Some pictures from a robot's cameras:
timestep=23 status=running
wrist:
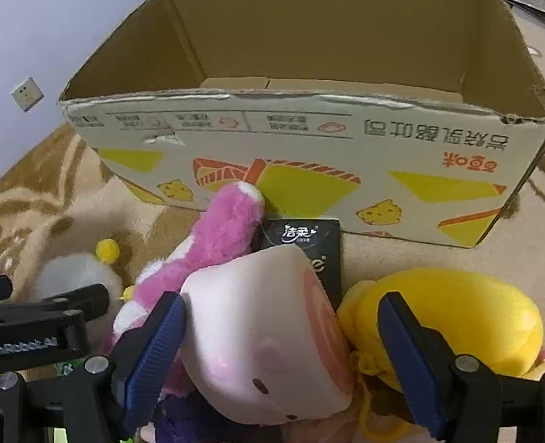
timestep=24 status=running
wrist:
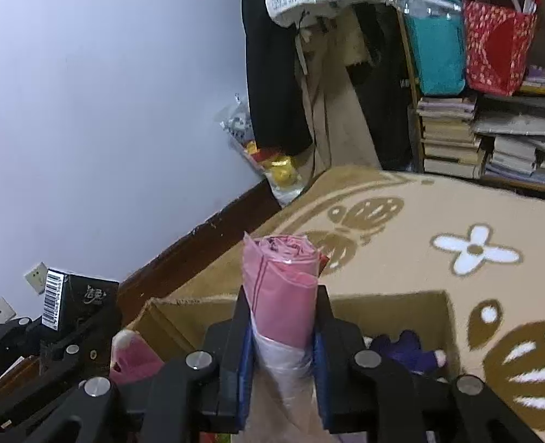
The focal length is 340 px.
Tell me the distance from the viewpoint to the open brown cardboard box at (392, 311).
Roughly 8.4 inches.
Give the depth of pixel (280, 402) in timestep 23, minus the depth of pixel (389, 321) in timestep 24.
-4.5 inches.
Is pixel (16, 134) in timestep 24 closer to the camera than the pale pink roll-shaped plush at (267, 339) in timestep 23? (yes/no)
No.
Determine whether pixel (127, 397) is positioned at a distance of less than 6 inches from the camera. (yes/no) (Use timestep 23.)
Yes.
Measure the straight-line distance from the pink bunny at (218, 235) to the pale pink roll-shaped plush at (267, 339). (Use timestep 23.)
Roughly 2.6 inches.
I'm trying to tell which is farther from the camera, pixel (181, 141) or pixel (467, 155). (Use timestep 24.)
Pixel (181, 141).
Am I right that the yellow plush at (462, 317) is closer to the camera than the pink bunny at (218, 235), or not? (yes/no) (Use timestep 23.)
Yes.
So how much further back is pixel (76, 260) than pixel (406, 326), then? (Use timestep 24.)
Roughly 30.3 inches.
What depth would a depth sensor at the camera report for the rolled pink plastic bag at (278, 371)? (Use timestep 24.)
Roughly 3.5 inches.
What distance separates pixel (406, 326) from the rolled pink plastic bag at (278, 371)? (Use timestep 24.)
Roughly 6.5 inches.
